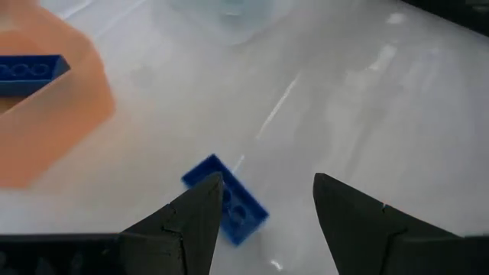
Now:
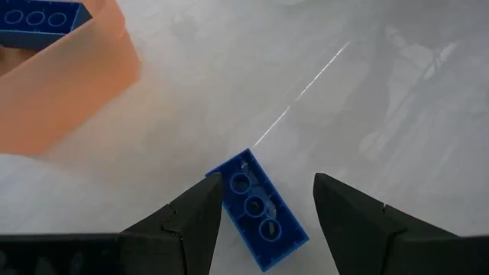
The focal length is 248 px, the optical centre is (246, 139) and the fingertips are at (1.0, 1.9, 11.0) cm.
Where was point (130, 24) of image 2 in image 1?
[106, 70]
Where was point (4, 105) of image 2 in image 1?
[6, 138]
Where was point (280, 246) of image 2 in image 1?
[248, 226]
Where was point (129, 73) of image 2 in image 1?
[106, 109]
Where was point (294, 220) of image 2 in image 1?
[258, 205]
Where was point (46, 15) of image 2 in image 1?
[29, 67]
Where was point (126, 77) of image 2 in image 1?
[103, 112]
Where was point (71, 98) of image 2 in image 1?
[58, 131]
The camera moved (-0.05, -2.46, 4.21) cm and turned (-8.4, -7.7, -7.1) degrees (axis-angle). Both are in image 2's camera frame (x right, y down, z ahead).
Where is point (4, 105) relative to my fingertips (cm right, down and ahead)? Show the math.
Same point in image 1: (6, 138)
Lens distortion: small
Without the rotation = (6, 138) rotated by (8.4, 7.7, 7.1) degrees = (64, 78)
Disparity in x = 64 - 4 = 60 px
Pixels from centre = 64 - 246 = -182 px
Depth = (focal length · move right - pixels from centre · move ahead) / disparity = (248 · (-0.05) - (-182) · 4.21) / 60 = (-12.4 - (-766.22)) / 60 = 753.82 / 60 = 12.6 cm
Right of the camera = (x - centre x) · depth / focal length = (4 - 246) · 12.6 / 248 = -12.3 cm
Down from the camera = (y - centre y) · depth / focal length = (105 - 139) · 12.6 / 248 = -1.7 cm
Offset = (right, down, depth) - fingertips = (-12.3, -1.7, 12.6) - (1.0, 1.9, 11.0) = (-13.3, -3.6, 1.6) cm
If I closed now, would that point be between the fingertips? no
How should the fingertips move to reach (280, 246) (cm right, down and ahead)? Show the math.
Same point in image 1: (248, 226)
Lens distortion: small
Without the rotation = (248, 226) rotated by (8.4, 7.7, 7.1) degrees = (273, 189)
Disparity in y = 189 - 246 = -57 px
Pixels from centre = 189 - 139 = 50 px
Depth = (focal length · move down - pixels from centre · move ahead) / disparity = (248 · (-2.46) - 50 · 4.21) / (-57) = (-610.08 - 210.5) / (-57) = -820.58 / (-57) = 14.4 cm
Right of the camera = (x - centre x) · depth / focal length = (280 - 246) · 14.4 / 248 = 2.0 cm
Down from the camera = (y - centre y) · depth / focal length = (246 - 139) · 14.4 / 248 = 6.2 cm
Offset = (right, down, depth) - fingertips = (2.0, 6.2, 14.4) - (1.0, 1.9, 11.0) = (1.0, 4.3, 3.4) cm
If I closed now, would that point be between the fingertips? no
